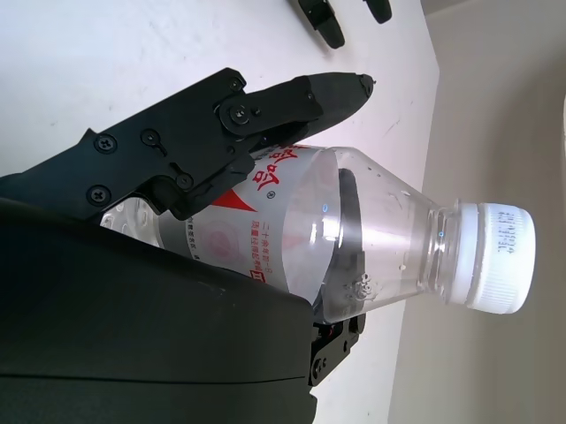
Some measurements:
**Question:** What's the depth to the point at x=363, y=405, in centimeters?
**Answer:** about 51.6 centimeters

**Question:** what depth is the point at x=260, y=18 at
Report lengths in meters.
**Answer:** about 0.315 meters

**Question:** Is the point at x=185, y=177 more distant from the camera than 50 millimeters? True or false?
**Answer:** true

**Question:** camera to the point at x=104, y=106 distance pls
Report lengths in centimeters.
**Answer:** about 19.8 centimeters

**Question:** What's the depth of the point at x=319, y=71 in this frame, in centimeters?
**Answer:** about 40.5 centimeters

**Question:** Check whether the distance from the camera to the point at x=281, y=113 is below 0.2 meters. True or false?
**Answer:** true

